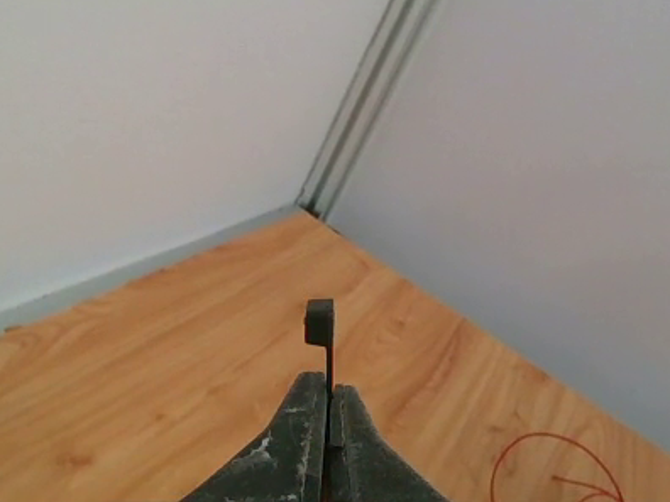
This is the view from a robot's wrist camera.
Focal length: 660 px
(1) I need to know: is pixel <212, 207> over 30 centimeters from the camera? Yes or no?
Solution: yes
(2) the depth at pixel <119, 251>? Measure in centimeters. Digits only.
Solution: 47.7
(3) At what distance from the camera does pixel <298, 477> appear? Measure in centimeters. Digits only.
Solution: 8.6
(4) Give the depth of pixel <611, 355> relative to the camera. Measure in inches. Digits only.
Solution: 25.7
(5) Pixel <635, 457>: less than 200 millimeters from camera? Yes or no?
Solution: no
